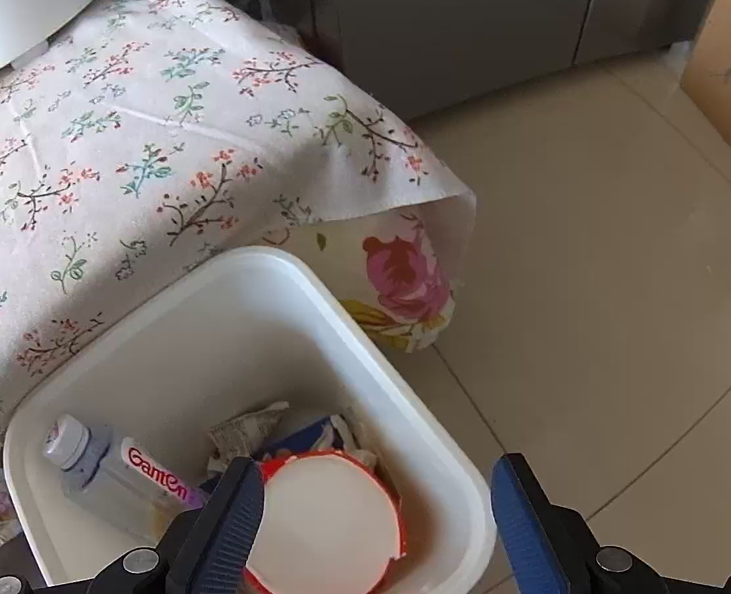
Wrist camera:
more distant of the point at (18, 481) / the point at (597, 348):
the point at (597, 348)
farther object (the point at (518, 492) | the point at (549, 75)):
the point at (549, 75)
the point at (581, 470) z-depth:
43.4 cm
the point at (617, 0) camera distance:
59.6 cm
